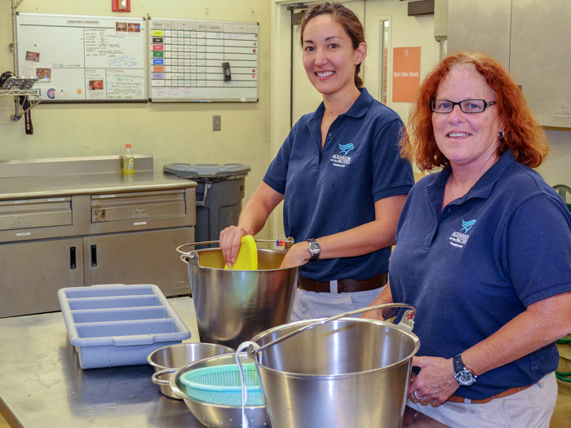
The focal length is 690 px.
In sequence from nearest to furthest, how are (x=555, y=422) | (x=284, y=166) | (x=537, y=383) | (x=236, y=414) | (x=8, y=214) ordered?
(x=236, y=414) → (x=537, y=383) → (x=284, y=166) → (x=555, y=422) → (x=8, y=214)

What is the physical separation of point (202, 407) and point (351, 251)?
0.69 m

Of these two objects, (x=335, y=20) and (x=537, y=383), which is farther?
(x=335, y=20)

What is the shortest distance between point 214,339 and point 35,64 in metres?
3.59

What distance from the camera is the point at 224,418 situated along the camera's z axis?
118 cm

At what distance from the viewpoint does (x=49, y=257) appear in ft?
13.2

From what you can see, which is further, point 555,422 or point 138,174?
point 138,174

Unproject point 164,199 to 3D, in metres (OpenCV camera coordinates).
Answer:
(-0.76, -0.09, 4.32)

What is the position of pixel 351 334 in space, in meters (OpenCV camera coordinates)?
(0.11, 0.21, 1.18)

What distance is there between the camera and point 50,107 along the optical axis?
4.62m

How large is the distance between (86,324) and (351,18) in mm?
1063

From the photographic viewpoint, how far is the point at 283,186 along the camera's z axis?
2150mm

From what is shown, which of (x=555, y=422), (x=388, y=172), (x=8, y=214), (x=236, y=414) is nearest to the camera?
(x=236, y=414)

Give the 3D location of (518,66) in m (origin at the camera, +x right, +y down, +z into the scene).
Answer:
(1.09, -0.69, 3.20)

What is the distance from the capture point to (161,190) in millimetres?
4302

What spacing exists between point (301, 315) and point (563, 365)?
220 cm

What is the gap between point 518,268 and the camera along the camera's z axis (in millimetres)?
1284

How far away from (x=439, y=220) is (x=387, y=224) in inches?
12.0

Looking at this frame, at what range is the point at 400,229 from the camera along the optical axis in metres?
1.63

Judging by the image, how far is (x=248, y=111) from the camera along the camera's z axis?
17.5 feet

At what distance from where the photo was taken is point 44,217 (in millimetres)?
3972

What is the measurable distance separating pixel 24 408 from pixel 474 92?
3.65ft

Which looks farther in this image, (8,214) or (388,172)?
(8,214)
